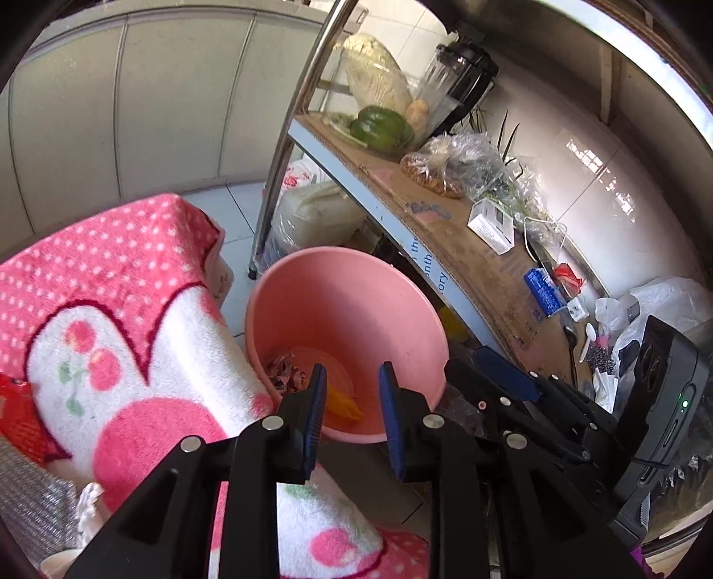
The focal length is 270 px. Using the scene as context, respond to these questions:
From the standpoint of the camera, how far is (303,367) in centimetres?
43.2

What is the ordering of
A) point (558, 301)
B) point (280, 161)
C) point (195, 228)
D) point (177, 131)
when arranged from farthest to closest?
point (177, 131) > point (280, 161) > point (558, 301) > point (195, 228)

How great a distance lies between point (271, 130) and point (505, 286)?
0.972 metres

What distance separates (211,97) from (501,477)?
3.310ft

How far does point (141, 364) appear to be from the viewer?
5.73 inches

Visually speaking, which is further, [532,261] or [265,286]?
[532,261]

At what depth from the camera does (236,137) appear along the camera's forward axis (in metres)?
0.788

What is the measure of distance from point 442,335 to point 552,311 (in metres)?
0.177

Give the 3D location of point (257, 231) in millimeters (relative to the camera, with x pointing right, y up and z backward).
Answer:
(-250, 187, -656)

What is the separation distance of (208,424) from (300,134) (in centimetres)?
47.3

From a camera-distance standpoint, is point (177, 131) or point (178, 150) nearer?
point (177, 131)

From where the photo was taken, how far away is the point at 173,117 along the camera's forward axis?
56.0 cm

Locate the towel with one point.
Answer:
(112, 312)

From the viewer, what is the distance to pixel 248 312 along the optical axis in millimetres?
236

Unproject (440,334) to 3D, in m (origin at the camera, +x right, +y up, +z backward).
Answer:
(0.102, -0.036, -0.314)

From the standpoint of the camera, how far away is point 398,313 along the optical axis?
1.215 feet

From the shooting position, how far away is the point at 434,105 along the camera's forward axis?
362mm

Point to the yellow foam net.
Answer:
[343,405]

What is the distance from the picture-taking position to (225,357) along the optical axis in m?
0.165
